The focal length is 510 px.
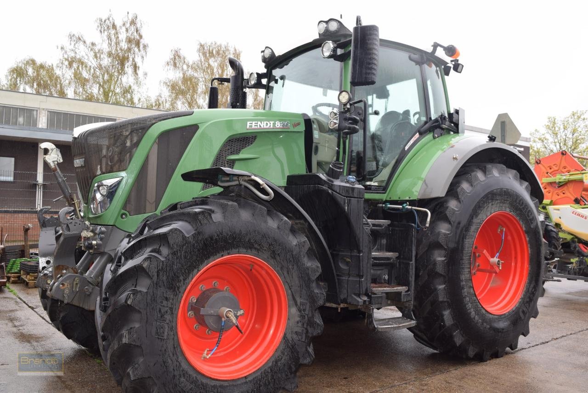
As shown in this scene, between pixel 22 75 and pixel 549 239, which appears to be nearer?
pixel 549 239

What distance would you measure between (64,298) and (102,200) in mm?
727

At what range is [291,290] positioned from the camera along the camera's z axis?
3223mm

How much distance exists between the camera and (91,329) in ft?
13.6

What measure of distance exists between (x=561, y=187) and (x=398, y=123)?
590 centimetres

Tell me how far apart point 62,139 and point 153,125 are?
17.8 metres

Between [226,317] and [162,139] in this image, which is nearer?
[226,317]

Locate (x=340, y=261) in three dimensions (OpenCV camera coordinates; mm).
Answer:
(337, 468, 3695)

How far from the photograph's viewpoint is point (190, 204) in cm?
313

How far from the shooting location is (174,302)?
2.78 metres

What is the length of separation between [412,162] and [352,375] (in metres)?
1.85

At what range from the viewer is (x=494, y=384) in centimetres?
375

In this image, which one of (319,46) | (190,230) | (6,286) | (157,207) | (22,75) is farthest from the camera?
(22,75)

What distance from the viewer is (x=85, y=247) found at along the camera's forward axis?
3.51 metres

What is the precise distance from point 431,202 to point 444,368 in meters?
1.35

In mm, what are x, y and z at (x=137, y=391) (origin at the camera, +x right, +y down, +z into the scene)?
(-831, 1032, 2709)

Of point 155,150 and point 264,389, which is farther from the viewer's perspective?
point 155,150

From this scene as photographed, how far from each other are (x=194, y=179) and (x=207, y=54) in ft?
89.3

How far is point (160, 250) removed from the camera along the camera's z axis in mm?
2760

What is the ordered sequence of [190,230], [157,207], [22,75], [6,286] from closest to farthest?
[190,230] < [157,207] < [6,286] < [22,75]

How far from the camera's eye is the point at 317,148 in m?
4.25

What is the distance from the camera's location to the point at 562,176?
29.5 ft

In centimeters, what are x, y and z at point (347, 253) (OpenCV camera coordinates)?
(39, 41, 367)
